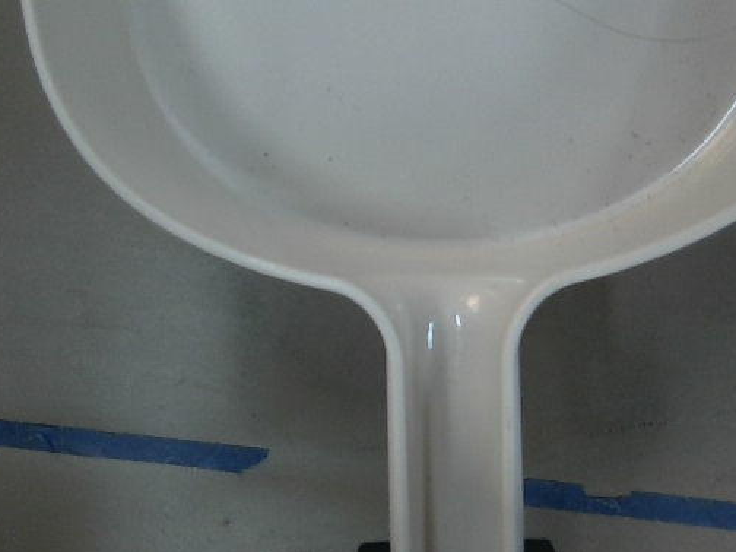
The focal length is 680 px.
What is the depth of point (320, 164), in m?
0.211
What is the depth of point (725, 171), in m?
0.179
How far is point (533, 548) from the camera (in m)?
0.151
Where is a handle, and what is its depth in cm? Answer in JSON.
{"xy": [453, 338], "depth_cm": 16.0}
